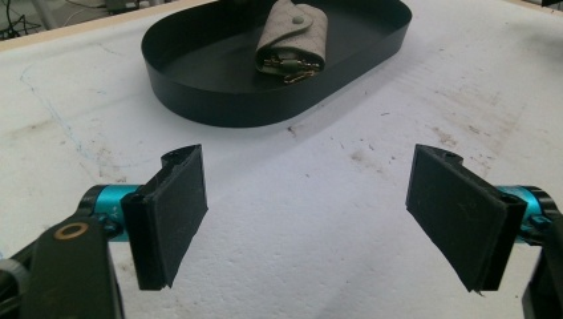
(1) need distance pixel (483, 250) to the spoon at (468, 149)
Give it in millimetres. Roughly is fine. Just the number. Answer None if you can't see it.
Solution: None
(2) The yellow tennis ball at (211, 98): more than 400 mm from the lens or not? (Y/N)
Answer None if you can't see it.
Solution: None
